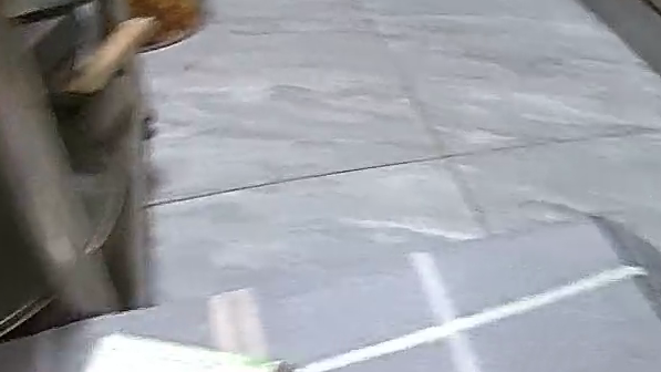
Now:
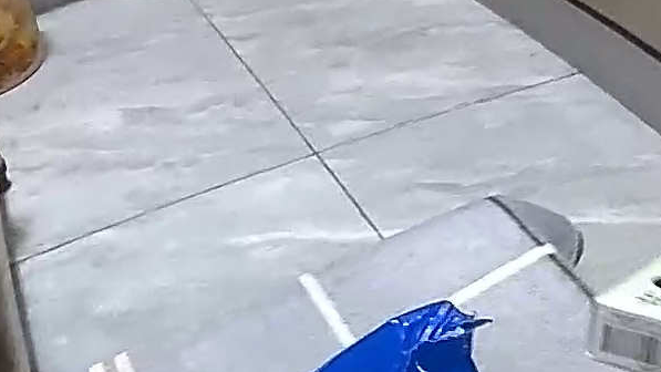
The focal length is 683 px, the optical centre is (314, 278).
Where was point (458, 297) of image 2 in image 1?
[548, 295]
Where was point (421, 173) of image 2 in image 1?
[539, 192]
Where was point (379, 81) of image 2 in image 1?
[515, 100]
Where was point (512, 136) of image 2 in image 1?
[630, 174]
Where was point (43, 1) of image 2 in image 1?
out of view
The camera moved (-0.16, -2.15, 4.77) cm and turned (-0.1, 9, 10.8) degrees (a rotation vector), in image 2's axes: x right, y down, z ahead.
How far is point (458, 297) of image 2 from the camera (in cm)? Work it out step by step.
Match in image 1: (548, 295)
Lens distortion: too large to triangulate
Estimated depth ≈ 38.1 cm
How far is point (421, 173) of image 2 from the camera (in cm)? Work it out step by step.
Match in image 1: (539, 192)
Lens distortion: too large to triangulate
Estimated depth ≈ 81.9 cm
